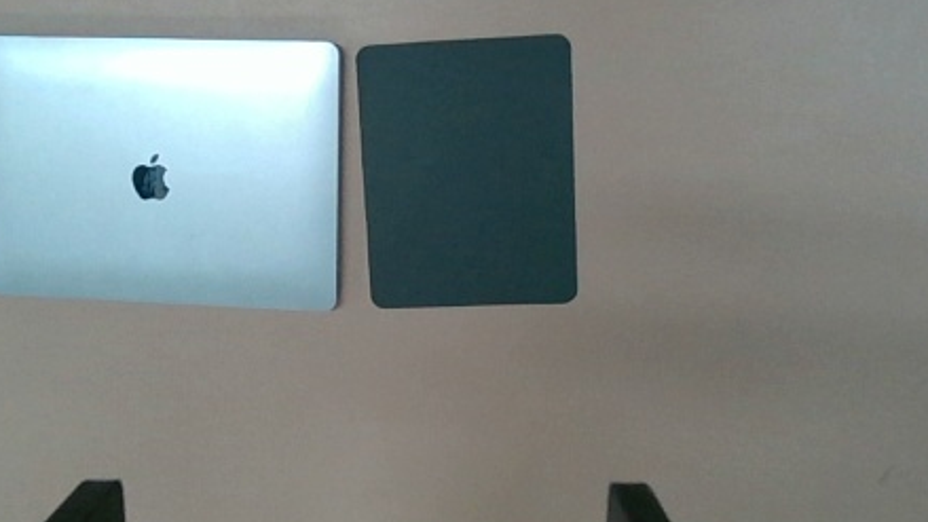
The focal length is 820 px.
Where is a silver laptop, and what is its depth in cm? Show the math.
Pixel: (149, 170)
Edges: (149, 301), (153, 39)
Size in pixels = sqrt((153 - 149)**2 + (301 - 39)**2) = 262 px
Actual size ~ 21.1 cm
Depth = focal length * actual size / size in pixels = 820 * 21.1 / 262 = 66.0 cm
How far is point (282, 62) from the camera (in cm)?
62.8
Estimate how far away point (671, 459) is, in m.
0.662
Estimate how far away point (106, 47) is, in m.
0.639
